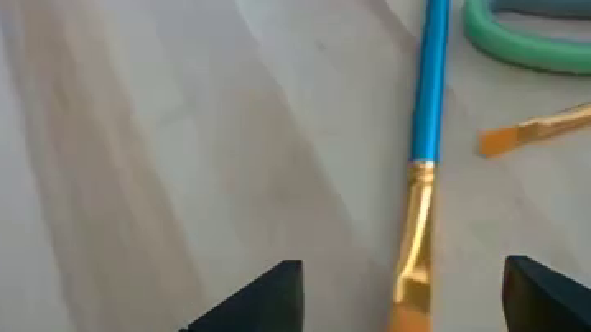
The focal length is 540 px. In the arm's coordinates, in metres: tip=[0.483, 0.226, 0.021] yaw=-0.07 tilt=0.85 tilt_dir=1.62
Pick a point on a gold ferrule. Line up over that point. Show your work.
Gold ferrule: pixel (412, 290)
Where the gripper would land: (420, 315)
Offset right in the picture ≈ -0.001 m
Offset up in the picture ≈ 0.007 m
Picture right, in the arm's axes = (cos(yaw), sin(yaw)) = (cos(-0.07), sin(-0.07)) = (0.998, -0.070)
Picture up, in the arm's axes = (-sin(yaw), cos(yaw)) = (0.070, 0.998)
Move = offset right * picture right + offset up * picture up = -0.001 * (0.998, -0.070) + 0.007 * (0.070, 0.998) = (-0.001, 0.007) m
Goal = tip + move = (0.483, 0.226) + (-0.001, 0.007) = (0.482, 0.233) m
Length of the move = sqrt((-0.001)^2 + 0.007^2) = 0.007 m
Lined up already (within 0.02 m)? 0.007 < 0.02, so yes
